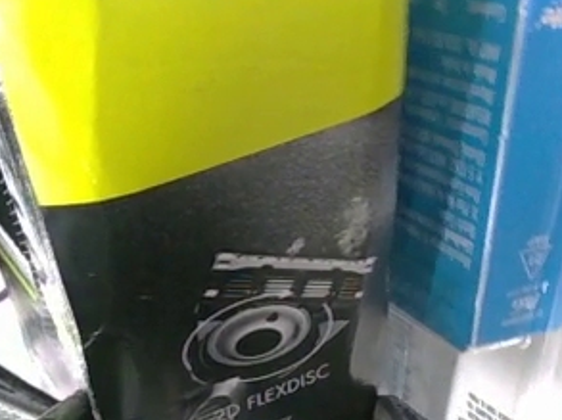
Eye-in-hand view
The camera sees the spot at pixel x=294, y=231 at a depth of 11 cm.
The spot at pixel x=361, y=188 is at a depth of 11 cm.
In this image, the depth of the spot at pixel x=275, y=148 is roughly 10 cm.
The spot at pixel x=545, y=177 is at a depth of 12 cm.
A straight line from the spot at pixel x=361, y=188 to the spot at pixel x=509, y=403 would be 7 cm long.
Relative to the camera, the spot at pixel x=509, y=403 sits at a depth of 15 cm.
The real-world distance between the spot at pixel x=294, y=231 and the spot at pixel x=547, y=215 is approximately 4 cm.
